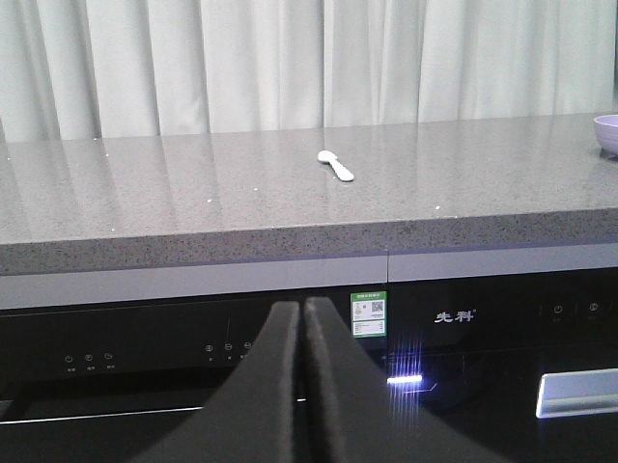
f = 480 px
[INFO] the spot at pixel (94,69) distance from lens (cm): 113.6
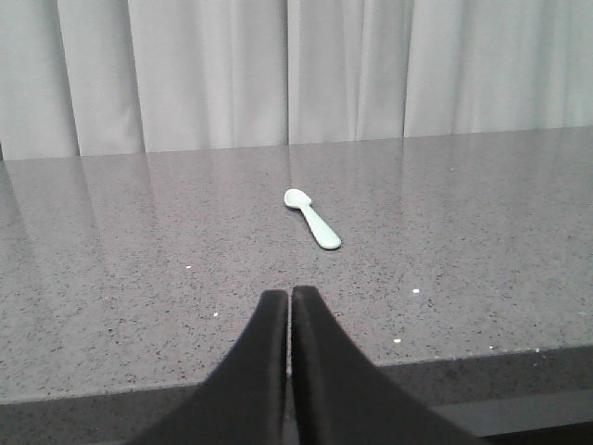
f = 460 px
[INFO] the spot at pixel (266,425) distance from lens (cm): 6.3
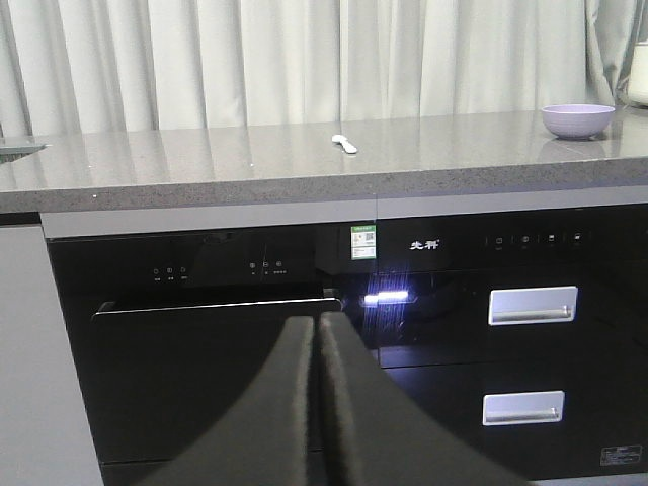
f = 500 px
[INFO] the spot at pixel (32,44) distance from lens (cm): 142.5
